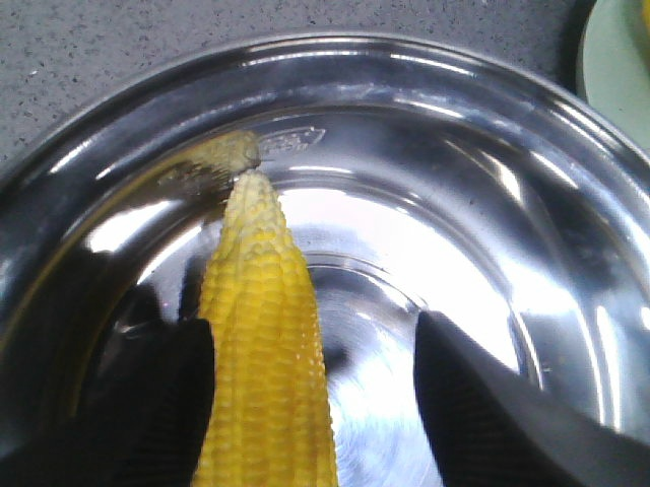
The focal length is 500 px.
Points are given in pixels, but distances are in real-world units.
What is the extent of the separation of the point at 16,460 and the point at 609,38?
290 mm

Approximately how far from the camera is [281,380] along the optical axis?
153 mm

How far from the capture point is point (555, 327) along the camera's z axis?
190mm

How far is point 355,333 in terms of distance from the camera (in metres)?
0.215

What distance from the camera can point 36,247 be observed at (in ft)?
0.414

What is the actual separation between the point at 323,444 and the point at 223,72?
11.6 cm

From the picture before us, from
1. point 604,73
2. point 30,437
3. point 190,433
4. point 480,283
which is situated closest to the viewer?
point 190,433

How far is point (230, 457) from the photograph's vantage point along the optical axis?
0.482 feet

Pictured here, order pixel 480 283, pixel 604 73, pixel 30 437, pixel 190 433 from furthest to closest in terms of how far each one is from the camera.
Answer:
1. pixel 604 73
2. pixel 480 283
3. pixel 30 437
4. pixel 190 433

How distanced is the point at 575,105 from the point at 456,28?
133mm

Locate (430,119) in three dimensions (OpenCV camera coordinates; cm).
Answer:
(3.6, -3.2, 15.3)

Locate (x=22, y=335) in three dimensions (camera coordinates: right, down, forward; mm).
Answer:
(-80, 31, 138)

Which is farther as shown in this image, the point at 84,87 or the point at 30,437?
the point at 84,87

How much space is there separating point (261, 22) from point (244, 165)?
0.459ft

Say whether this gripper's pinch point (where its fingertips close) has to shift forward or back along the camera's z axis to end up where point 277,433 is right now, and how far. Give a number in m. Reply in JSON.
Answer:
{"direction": "forward", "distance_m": 0.029}

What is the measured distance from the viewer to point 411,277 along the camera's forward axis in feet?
0.683

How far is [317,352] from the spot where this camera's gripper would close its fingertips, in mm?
47

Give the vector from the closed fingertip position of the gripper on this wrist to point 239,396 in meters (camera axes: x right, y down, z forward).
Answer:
(-0.023, 0.022, 0.029)

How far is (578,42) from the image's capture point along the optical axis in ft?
0.854

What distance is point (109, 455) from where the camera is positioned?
65mm

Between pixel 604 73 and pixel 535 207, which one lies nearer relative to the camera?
pixel 535 207

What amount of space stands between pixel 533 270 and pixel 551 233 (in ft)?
0.066

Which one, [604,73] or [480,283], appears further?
[604,73]

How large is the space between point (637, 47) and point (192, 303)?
0.821ft

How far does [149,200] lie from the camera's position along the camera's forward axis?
0.155 meters

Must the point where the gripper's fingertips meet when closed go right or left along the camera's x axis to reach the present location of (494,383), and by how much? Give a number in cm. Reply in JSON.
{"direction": "right", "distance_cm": 3.0}

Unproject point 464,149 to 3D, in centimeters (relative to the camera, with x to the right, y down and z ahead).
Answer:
(5.0, -2.4, 16.5)
